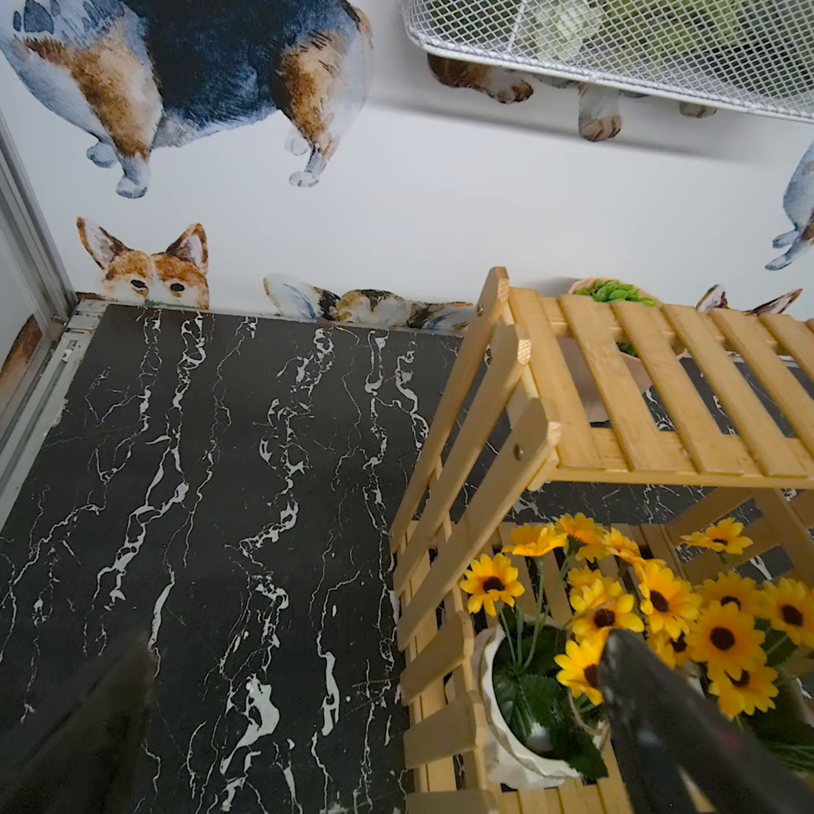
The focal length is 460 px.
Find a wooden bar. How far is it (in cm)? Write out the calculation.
Pixel: (765, 439)
Edges: (681, 306), (788, 476)
Apparent span = √((788 - 681)² + (476 - 306)²) = 201 px
Real span ≈ 9.2 cm
Depth = focal length × real span / apparent span = 460 × 9.2 / 201 = 21.1 cm
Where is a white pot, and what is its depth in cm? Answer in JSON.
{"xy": [516, 767], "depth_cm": 26.5}
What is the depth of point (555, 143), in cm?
48.0
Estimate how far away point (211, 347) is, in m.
0.551
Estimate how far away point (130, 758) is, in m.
0.086
